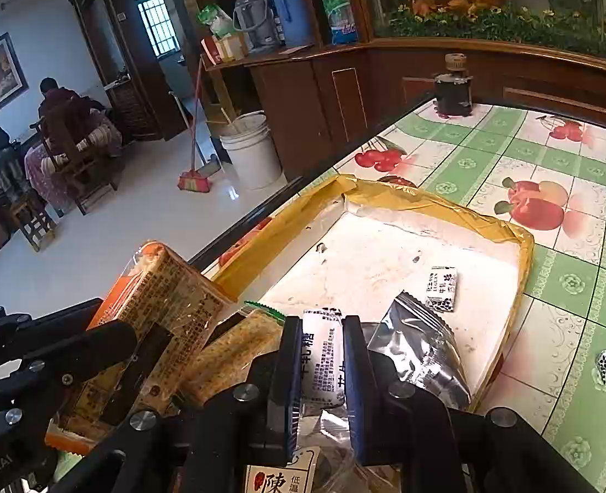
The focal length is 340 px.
Question: How far away from the viewer does the point at (185, 86) sit? Round it.
Answer: approximately 345 cm

Question: How far away from the viewer does the point at (194, 398) sit? Round it.
Answer: approximately 18 cm

Question: How far away from the viewer does the point at (241, 94) sit? Round it.
Answer: approximately 190 cm

Question: How far away from the viewer does the point at (500, 114) sit? Round it.
Answer: approximately 42 cm

Question: How far away from the viewer does the point at (306, 470) sit? Round it.
Answer: approximately 13 cm

Question: How far away from the viewer does the point at (400, 442) sit? Round it.
Answer: approximately 7 cm

Question: Give me the direct distance from the point at (359, 27) to the point at (306, 470). Round it.
Answer: approximately 142 cm

Question: What distance separates the point at (359, 27) from the camera? Round it.
Answer: approximately 114 cm

